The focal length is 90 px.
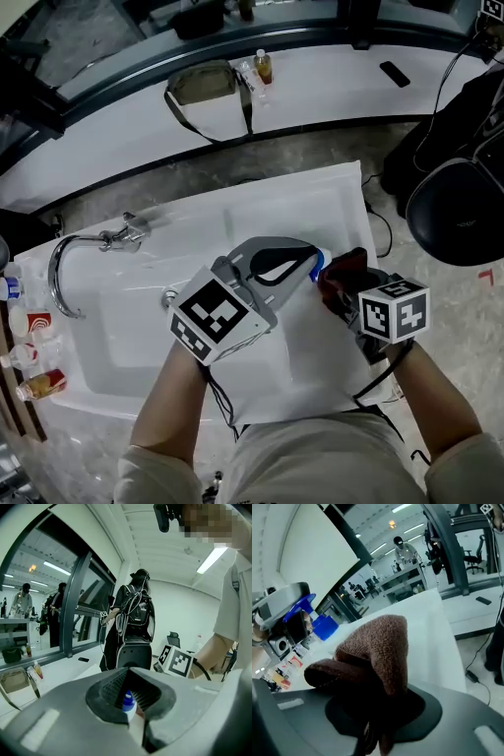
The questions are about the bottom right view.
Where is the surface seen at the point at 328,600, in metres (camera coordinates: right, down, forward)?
(-0.783, -0.454, 1.289)

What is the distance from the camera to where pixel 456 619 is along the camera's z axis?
0.546 m

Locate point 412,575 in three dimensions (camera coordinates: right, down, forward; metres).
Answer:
(0.683, -1.143, 1.581)

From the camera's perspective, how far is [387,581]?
184.2 centimetres

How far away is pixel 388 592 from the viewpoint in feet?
6.717

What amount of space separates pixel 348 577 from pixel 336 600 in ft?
1.565

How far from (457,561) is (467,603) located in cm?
40.4

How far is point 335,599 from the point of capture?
1281 millimetres

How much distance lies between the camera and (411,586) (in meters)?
1.814

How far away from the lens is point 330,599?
124.8cm

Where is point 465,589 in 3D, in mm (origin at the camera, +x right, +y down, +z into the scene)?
(868, -422, 607)

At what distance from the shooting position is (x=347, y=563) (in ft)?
2.664

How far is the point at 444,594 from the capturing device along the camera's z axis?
2.624 feet

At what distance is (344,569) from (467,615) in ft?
4.166

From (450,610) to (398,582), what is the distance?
4.864ft

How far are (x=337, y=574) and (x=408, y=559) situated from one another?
4.730 feet

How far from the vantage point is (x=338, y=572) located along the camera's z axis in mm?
915
